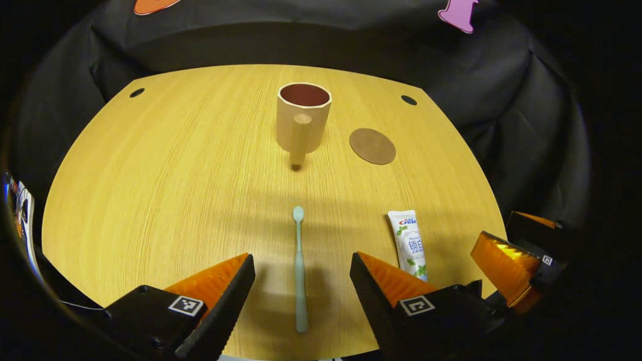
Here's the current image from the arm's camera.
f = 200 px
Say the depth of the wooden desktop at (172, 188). roughly 225 millimeters
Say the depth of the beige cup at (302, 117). roughly 228 millimeters
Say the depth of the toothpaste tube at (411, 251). roughly 213 millimeters
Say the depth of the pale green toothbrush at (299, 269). roughly 201 millimeters
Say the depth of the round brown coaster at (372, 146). roughly 353 millimeters
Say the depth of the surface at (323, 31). roughly 463 millimeters
